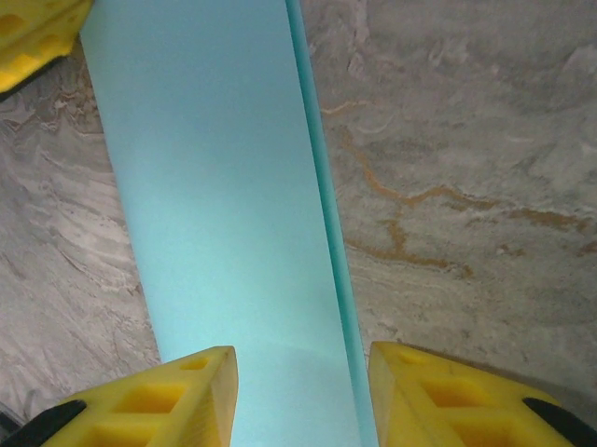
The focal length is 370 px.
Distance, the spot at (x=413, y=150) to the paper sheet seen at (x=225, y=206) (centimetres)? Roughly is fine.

The paper sheet seen at (x=225, y=206) lies at a distance from the spot at (x=413, y=150) of about 6 cm.

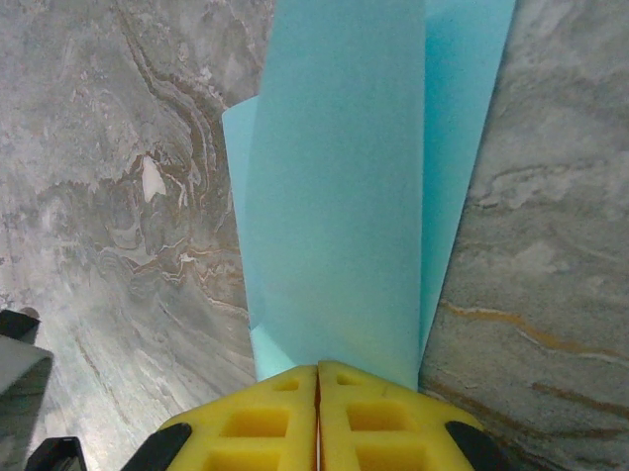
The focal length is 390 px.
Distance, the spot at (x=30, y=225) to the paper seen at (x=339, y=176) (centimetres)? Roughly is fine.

The paper seen at (x=339, y=176) lies at a distance from the spot at (x=30, y=225) of about 42 cm.

